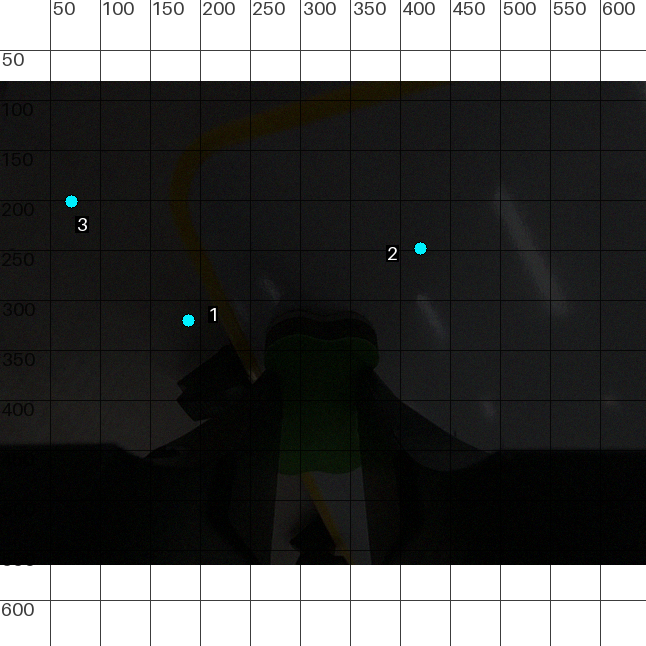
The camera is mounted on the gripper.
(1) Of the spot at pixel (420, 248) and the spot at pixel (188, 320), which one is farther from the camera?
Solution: The spot at pixel (188, 320)
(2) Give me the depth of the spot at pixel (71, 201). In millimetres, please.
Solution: 129mm
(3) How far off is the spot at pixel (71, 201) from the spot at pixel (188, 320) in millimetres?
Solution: 59mm
